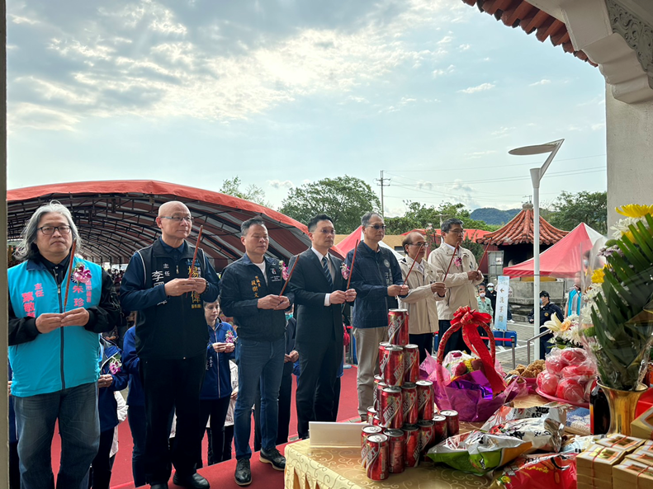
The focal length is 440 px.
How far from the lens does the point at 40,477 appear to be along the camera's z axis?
186 cm

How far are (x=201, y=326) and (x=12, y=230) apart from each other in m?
8.65

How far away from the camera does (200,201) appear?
4615 millimetres

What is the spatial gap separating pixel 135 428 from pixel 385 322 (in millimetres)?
1760

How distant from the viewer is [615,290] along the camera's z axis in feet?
3.44

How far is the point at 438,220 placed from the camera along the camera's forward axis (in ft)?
98.0

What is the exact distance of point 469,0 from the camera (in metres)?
2.18

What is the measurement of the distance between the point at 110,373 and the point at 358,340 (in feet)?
5.40

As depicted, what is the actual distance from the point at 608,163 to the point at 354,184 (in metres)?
30.7

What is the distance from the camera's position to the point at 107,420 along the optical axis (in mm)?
2431

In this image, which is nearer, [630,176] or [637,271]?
[637,271]

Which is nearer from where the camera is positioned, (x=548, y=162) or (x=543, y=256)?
(x=548, y=162)

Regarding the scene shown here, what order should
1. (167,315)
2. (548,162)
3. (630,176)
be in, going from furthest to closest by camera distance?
1. (548,162)
2. (630,176)
3. (167,315)

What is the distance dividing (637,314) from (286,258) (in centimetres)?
639

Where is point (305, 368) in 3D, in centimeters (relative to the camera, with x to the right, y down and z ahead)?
(-13, 81, 286)

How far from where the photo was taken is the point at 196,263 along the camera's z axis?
2.45 m

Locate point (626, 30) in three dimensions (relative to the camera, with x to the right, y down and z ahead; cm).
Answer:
(153, -109, 223)

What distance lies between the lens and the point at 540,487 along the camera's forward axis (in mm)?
996

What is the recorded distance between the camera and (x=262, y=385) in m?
2.65

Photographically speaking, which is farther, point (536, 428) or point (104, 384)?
point (104, 384)

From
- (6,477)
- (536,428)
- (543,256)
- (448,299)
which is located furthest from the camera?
(543,256)

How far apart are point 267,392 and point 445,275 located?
6.60 feet

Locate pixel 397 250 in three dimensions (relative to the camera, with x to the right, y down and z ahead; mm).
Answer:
(3264, 265, 20153)
